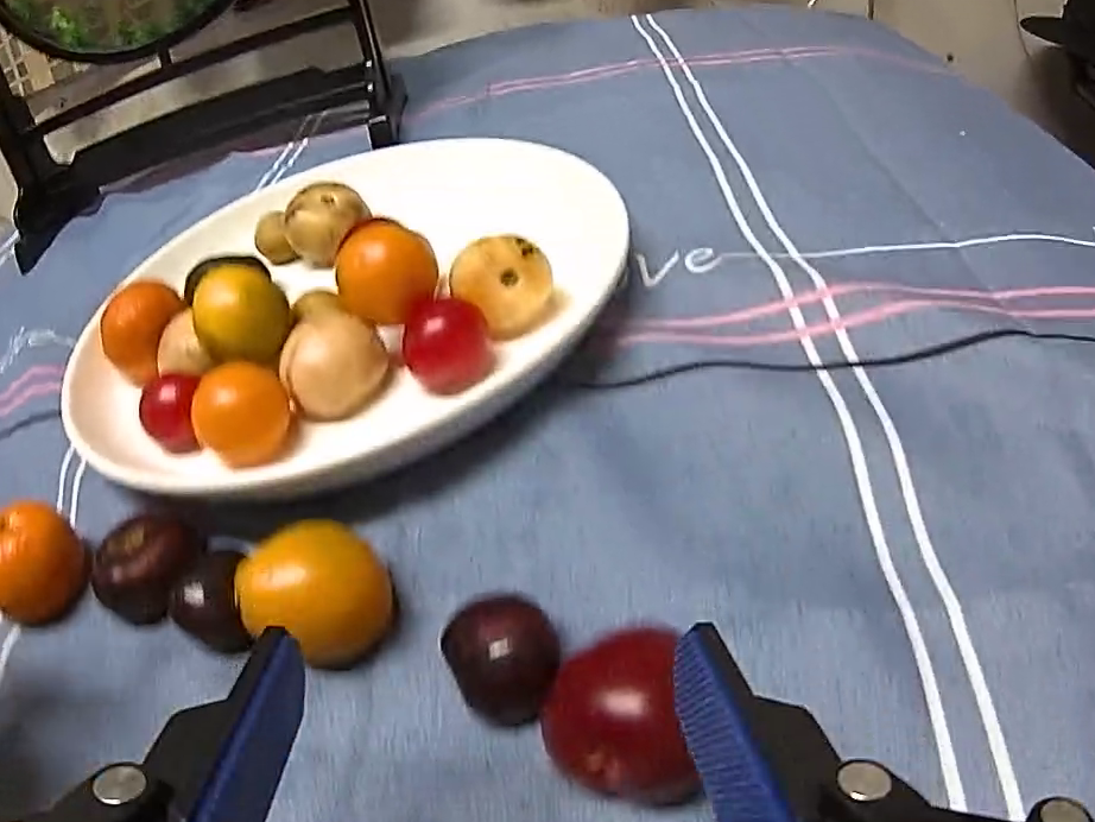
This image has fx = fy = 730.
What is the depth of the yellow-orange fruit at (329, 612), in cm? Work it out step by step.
Physical size ≈ 4.0 cm
Endpoints: (265, 538), (366, 655)
Size in pixels = √((366 − 265)² + (655 − 538)²) = 155 px
Distance = focal length × physical size ÷ size in pixels = 730 × 4.0 ÷ 155 = 18.8 cm
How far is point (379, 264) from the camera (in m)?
0.25
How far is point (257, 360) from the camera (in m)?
0.26
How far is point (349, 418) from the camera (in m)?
0.26
